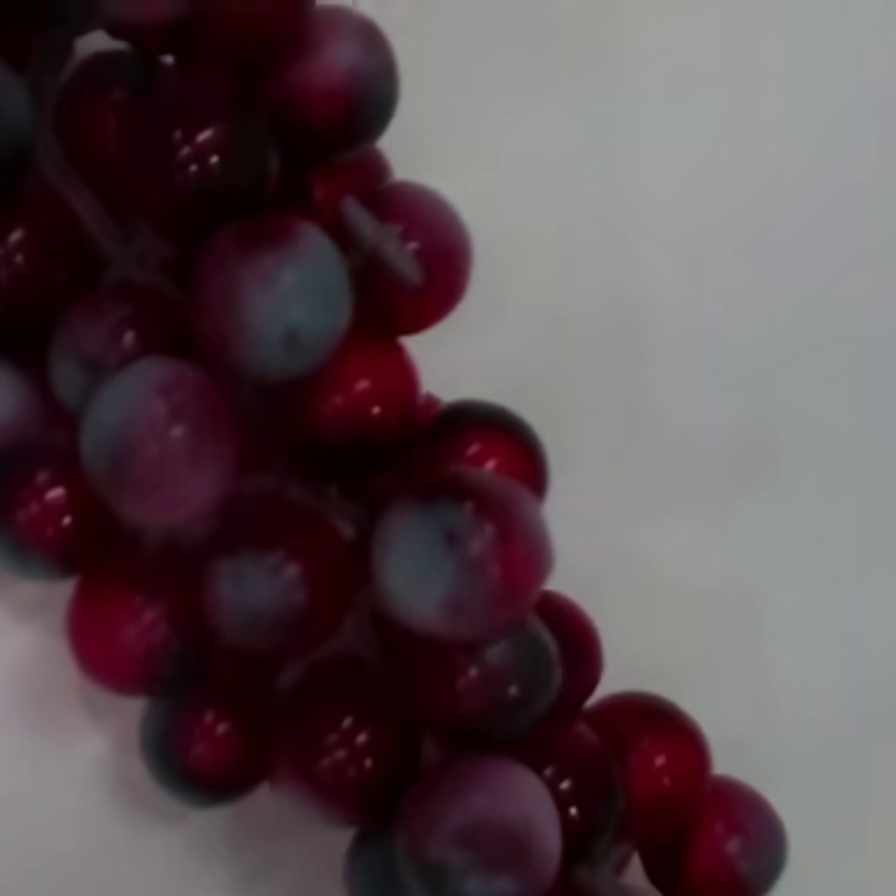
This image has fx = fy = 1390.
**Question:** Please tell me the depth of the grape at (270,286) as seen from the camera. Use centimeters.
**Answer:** Depth: 14.5 cm.

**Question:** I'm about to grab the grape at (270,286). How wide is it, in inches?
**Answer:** Around 0.7 in across.

